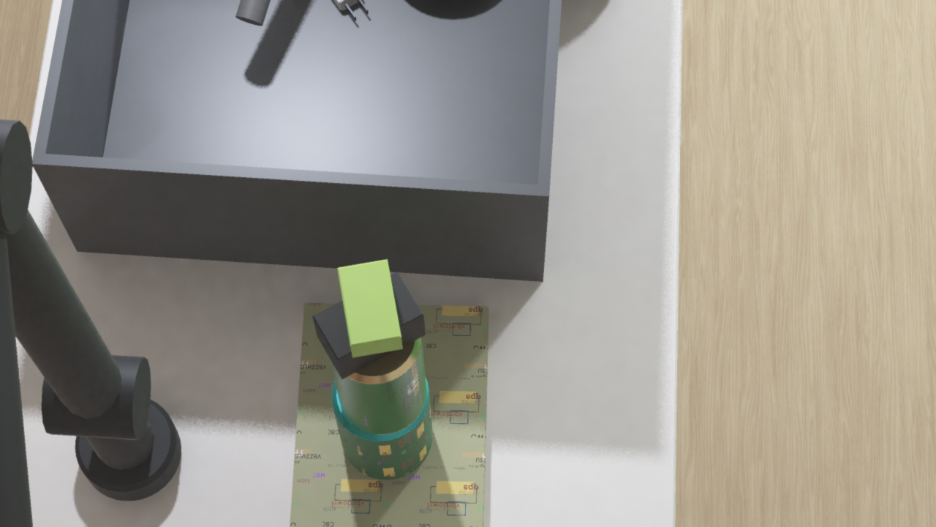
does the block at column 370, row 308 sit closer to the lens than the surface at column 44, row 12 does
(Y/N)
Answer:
Y.
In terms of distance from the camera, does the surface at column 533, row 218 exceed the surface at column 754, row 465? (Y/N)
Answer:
N.
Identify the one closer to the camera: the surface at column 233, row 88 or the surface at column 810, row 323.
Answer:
The surface at column 233, row 88.
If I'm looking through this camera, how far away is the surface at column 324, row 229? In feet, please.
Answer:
4.9 feet.
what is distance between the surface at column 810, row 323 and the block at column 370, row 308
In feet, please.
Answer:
4.2 feet.
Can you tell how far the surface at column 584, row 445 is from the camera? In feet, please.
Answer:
4.9 feet.
